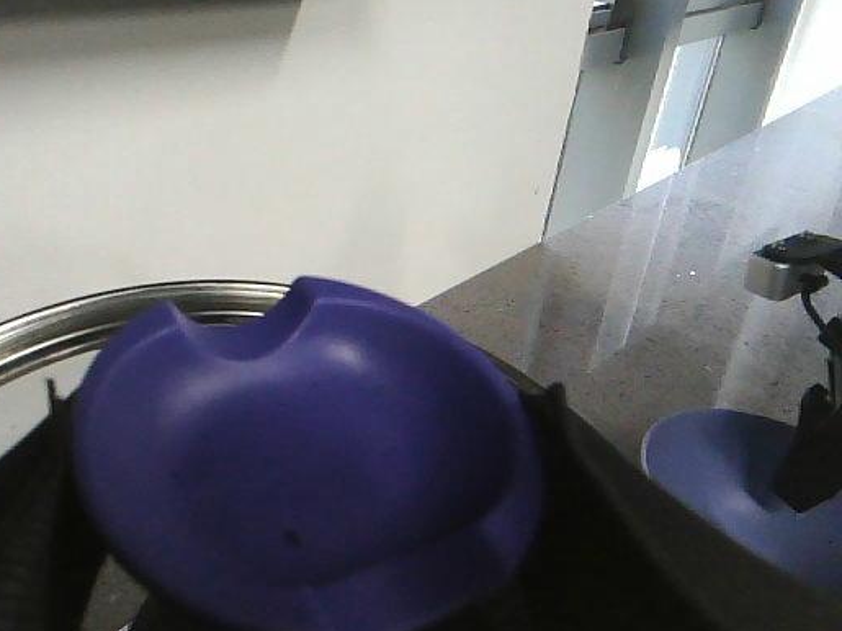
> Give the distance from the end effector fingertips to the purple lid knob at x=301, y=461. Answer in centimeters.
1.5 centimeters
